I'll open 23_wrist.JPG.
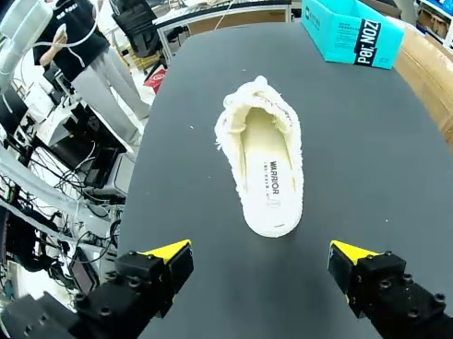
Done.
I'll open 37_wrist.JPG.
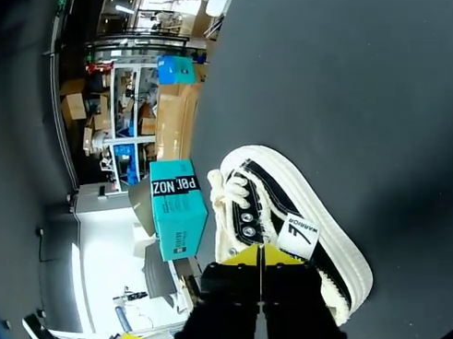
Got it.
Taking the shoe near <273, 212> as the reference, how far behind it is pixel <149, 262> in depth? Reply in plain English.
Pixel <149, 262> sits deeper in the scene than the shoe near <273, 212>, by 258.6 cm.
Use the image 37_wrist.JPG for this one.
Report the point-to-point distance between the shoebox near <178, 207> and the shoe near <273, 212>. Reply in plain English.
The shoe near <273, 212> lies at a distance from the shoebox near <178, 207> of about 39.0 cm.
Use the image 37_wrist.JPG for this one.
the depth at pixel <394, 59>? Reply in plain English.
The distance between the lens and pixel <394, 59> is 9.3 cm.
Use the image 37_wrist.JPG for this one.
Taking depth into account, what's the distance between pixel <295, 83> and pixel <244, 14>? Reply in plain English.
A straight line from pixel <295, 83> to pixel <244, 14> would be 23.6 cm long.
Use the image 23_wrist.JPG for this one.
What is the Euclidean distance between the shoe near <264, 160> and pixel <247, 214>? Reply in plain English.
distance from the shoe near <264, 160> to pixel <247, 214> is roughly 8.6 cm
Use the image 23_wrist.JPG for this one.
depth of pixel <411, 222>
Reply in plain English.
Along the camera's viewing axis, pixel <411, 222> is 18.8 cm out.
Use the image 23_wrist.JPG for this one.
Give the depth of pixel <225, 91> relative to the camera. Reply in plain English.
The camera sees pixel <225, 91> at a depth of 40.2 cm.
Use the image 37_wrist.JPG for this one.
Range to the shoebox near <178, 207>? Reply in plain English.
The shoebox near <178, 207> appears at a camera distance of 52.2 cm.
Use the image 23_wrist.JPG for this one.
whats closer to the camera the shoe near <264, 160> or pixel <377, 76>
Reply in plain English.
Weighing the shoe near <264, 160> against pixel <377, 76> for camera distance, the nearer is the shoe near <264, 160>.
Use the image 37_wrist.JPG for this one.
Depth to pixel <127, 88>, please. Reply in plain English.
Pixel <127, 88> sits 229.5 cm from the camera.
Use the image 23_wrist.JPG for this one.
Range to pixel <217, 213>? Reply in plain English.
Measured from the camera, pixel <217, 213> is 27.4 cm away.
